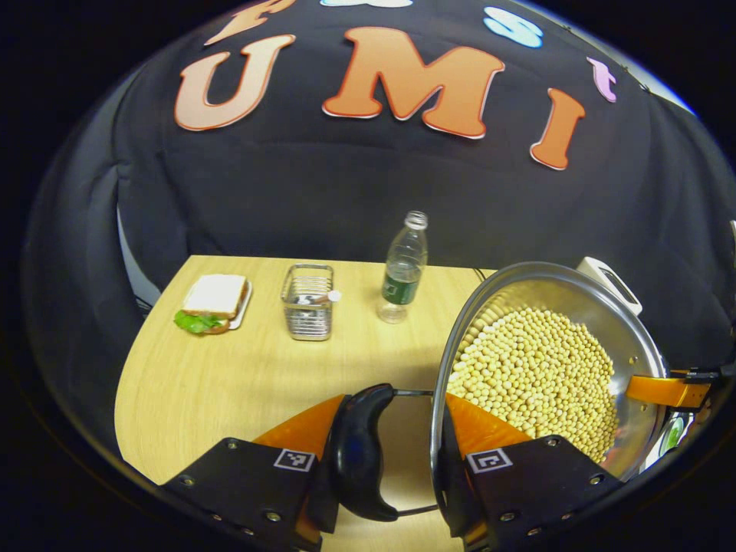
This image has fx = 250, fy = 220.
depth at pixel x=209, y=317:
13.6 in.
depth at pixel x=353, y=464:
2.8 in.
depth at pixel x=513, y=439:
2.7 in.
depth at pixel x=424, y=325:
16.5 in.
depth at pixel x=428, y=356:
14.2 in.
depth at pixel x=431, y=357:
14.2 in.
